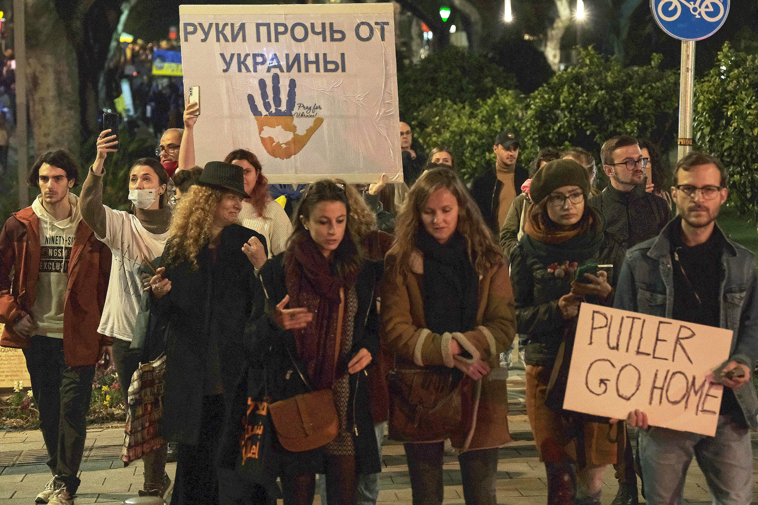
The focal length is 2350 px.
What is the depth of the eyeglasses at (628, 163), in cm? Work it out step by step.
Opposite edges: (605, 164), (645, 157)
Physical span across the line of sight ~ 20.0 cm
Span in pixels = sqrt((645 - 605)**2 + (164 - 157)**2) = 41 px
Distance from the camera = focal length * physical span / span in pixels = 2350 * 20.0 / 41 = 1146.3 cm
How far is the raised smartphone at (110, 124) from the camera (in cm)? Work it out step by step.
Opposite edges: (113, 112), (112, 148)
Physical span across the line of sight ~ 16.7 cm
Span in pixels = sqrt((113 - 112)**2 + (148 - 112)**2) = 36 px
Distance from the camera = focal length * physical span / span in pixels = 2350 * 16.7 / 36 = 1090.1 cm
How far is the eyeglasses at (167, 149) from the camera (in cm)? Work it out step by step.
Opposite edges: (155, 149), (179, 148)
Physical span across the line of sight ~ 13.2 cm
Span in pixels = sqrt((179 - 155)**2 + (149 - 148)**2) = 24 px
Distance from the camera = focal length * physical span / span in pixels = 2350 * 13.2 / 24 = 1292.5 cm
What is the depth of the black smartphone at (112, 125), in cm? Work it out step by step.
Opposite edges: (114, 112), (113, 148)
Physical span across the line of sight ~ 16.6 cm
Span in pixels = sqrt((114 - 113)**2 + (148 - 112)**2) = 36 px
Distance from the camera = focal length * physical span / span in pixels = 2350 * 16.6 / 36 = 1083.6 cm
